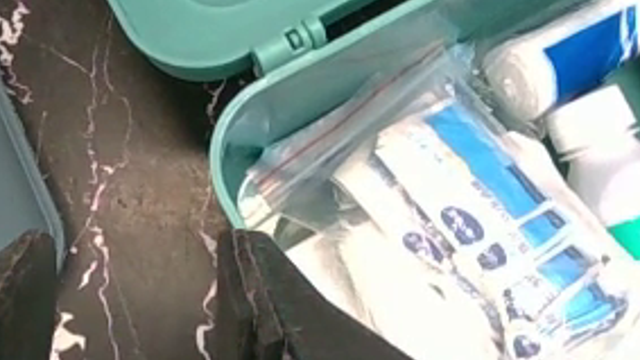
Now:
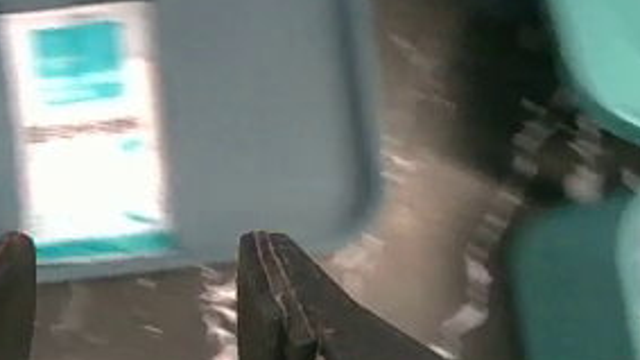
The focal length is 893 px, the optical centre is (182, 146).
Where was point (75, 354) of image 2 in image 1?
out of view
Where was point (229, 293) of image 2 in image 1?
out of view
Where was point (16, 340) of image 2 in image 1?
on the gripper
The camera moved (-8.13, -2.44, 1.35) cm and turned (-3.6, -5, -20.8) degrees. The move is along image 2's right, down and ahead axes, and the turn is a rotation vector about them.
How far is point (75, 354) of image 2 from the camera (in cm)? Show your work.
Same point in image 1: out of view, so can't triangulate
Estimated depth ~ 34.5 cm
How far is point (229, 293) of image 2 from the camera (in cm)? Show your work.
Same point in image 1: out of view, so can't triangulate
Estimated depth ~ 34.3 cm
